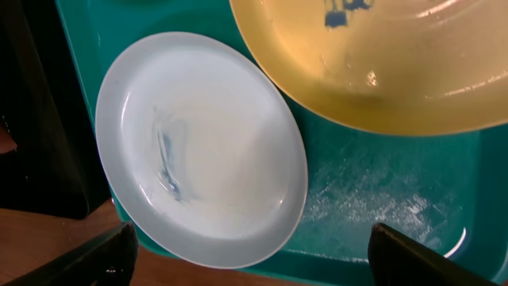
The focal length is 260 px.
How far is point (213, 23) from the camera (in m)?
0.175
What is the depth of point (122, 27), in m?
0.203
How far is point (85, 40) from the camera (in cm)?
21.4
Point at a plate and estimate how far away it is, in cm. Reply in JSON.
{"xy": [202, 151], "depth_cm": 20.8}
